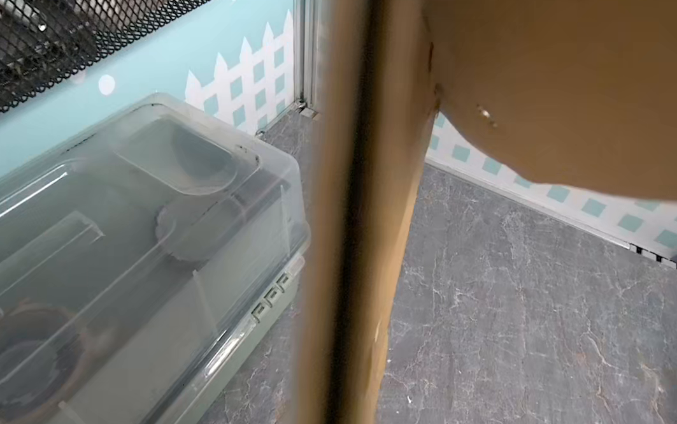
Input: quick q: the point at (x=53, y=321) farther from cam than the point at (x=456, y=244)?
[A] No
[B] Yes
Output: A
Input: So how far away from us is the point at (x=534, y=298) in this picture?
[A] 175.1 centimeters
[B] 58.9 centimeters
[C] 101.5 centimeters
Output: B
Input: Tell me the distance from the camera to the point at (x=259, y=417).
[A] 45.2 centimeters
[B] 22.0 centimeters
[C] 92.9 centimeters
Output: A
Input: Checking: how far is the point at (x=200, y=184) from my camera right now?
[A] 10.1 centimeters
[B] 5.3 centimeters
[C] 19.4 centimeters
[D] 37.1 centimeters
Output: D
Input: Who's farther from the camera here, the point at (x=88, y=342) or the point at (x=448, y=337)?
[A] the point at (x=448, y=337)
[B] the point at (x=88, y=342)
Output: A
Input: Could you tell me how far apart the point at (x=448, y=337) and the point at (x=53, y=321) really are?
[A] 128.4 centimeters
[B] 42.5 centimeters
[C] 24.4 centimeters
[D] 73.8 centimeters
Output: B
